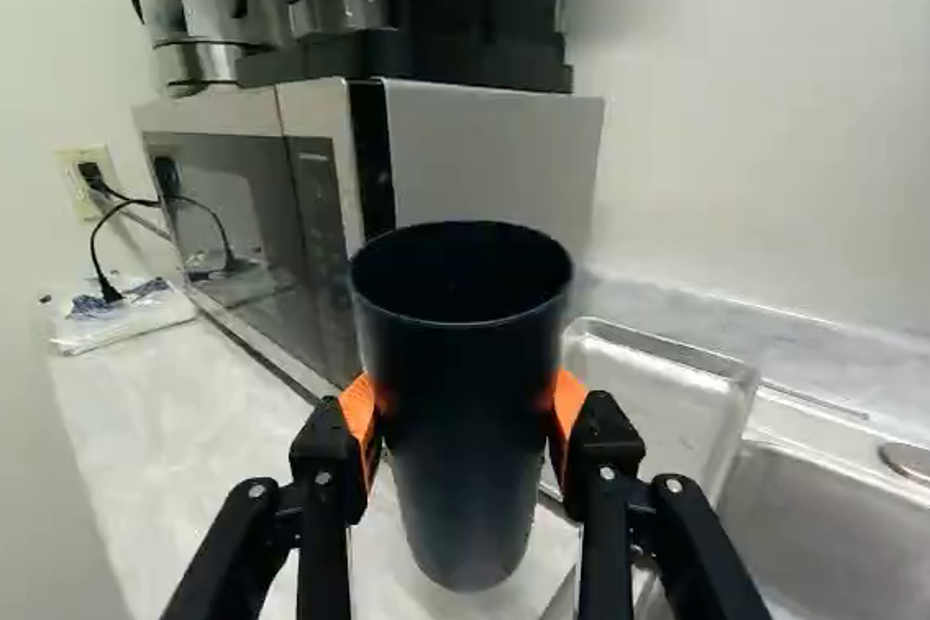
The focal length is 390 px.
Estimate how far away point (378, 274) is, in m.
0.158
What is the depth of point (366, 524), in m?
0.312
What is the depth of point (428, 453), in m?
0.128
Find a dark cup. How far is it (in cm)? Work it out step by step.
Location: (458, 299)
Edge pixels: (417, 561), (469, 222)
Apparent span = sqrt((469 - 417)**2 + (561 - 222)**2) = 343 px
Physical span ~ 15.6 cm
Depth = focal length * physical span / apparent span = 390 * 15.6 / 343 = 17.7 cm
